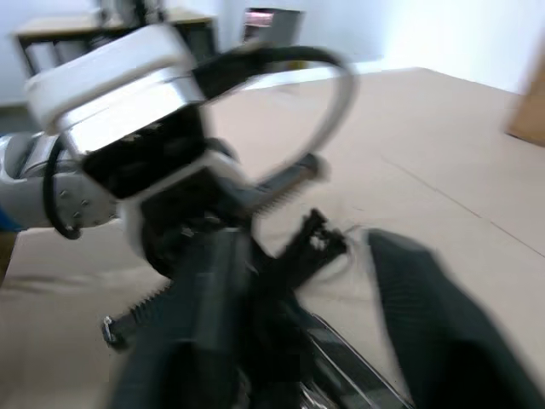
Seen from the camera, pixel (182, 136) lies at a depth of 5 in.
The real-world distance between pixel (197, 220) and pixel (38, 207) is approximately 5 in.
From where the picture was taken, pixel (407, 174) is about 15 in away.
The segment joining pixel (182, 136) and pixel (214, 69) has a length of 1 in.
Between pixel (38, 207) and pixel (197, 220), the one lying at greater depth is pixel (38, 207).
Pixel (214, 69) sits 4 in from the camera.
